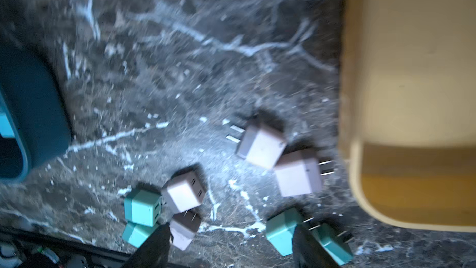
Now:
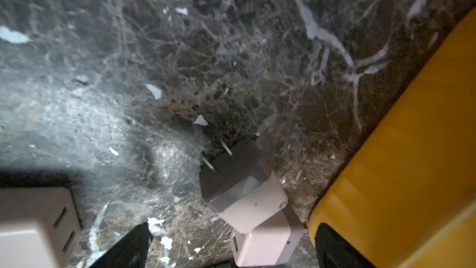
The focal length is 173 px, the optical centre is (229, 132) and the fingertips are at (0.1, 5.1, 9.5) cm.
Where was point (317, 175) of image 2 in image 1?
[323, 118]
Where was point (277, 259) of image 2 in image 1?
[309, 186]
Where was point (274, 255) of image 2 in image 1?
[304, 182]
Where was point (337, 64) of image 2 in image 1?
[276, 52]
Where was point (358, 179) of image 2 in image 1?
[344, 105]
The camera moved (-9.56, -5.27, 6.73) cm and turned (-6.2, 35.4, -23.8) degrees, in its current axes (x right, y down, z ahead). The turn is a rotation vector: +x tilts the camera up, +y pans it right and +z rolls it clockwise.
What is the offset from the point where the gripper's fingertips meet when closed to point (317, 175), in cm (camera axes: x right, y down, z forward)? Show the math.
Same point in image 1: (323, 118)
Lens distortion: small
With the camera's turn undone = (323, 118) rotated by (6.2, -35.4, 23.8) degrees = (213, 116)
Shift in x = 213 - 317 = -104 px
Pixels from centre = 213 - 229 = -16 px
Depth = (focal length * move right - pixels from centre * move ahead) / shift = (173 * (-9.56) - (-16) * 6.73) / (-104) = (-1653.88 - (-107.68)) / (-104) = -1546.2 / (-104) = 14.9 cm
Right of the camera ~ 7.7 cm
Down from the camera ~ 3.4 cm
From the fingertips = (right, down, depth) - fingertips = (7.7, 3.4, 14.9) - (0.1, 5.1, 9.5) = (7.6, -1.7, 5.4) cm
Would the fingertips close on that exact spot? no
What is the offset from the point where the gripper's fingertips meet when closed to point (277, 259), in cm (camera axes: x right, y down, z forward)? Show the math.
Same point in image 1: (309, 186)
Lens distortion: small
With the camera's turn undone = (309, 186) rotated by (6.2, -35.4, 23.8) degrees = (176, 168)
Shift in x = 176 - 277 = -101 px
Pixels from centre = 176 - 229 = -53 px
Depth = (focal length * move right - pixels from centre * move ahead) / shift = (173 * (-9.56) - (-53) * 6.73) / (-101) = (-1653.88 - (-356.69)) / (-101) = -1297.19 / (-101) = 12.8 cm
Right of the camera ~ 3.6 cm
Down from the camera ~ 8.7 cm
From the fingertips = (right, down, depth) - fingertips = (3.6, 8.7, 12.8) - (0.1, 5.1, 9.5) = (3.5, 3.6, 3.3) cm
Would the fingertips close on that exact spot? no
